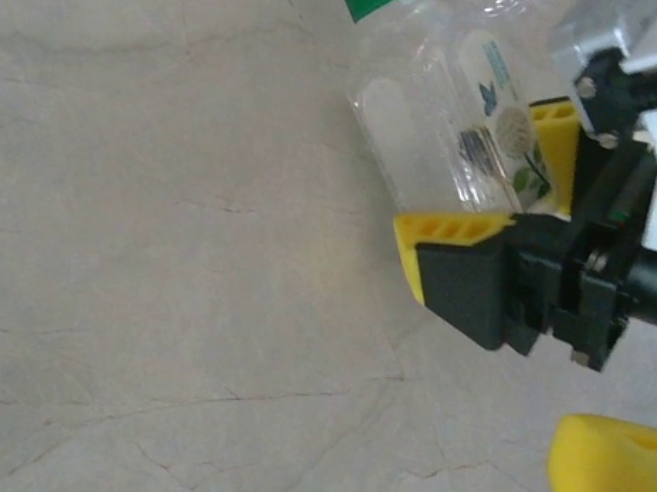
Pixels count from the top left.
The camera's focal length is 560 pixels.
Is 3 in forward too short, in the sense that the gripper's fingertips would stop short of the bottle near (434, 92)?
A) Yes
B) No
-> A
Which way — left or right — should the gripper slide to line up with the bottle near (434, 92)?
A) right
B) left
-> A
